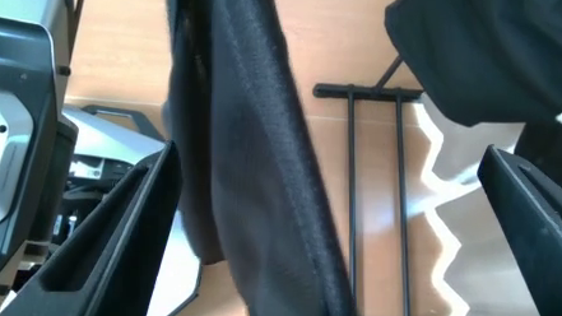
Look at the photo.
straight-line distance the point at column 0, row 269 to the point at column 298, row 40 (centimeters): 113.4
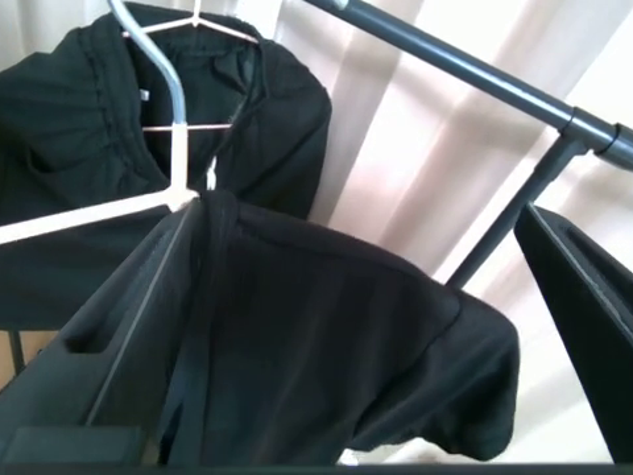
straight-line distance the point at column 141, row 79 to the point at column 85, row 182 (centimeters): 14.2
